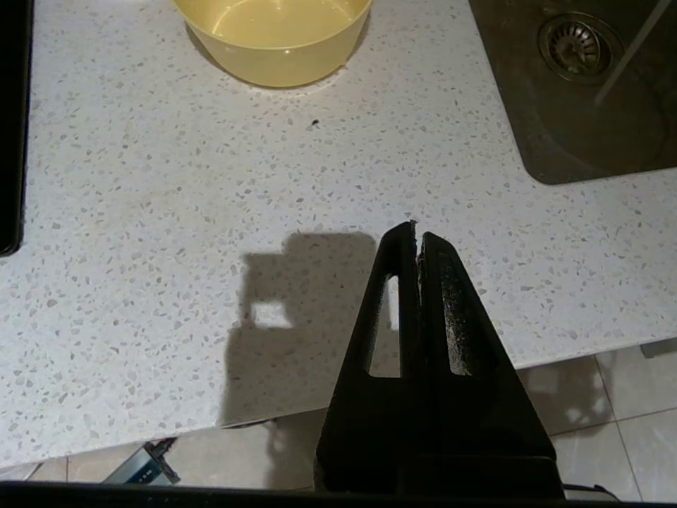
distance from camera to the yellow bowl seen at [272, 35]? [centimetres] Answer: roughly 30.7 cm
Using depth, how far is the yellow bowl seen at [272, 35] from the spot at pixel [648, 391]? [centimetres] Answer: roughly 117.1 cm
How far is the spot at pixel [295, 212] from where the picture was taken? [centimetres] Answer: roughly 26.3 cm
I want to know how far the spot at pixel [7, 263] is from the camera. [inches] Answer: roughly 10.0 in
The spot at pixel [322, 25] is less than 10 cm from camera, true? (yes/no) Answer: no
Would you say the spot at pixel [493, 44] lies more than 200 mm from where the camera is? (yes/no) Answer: yes
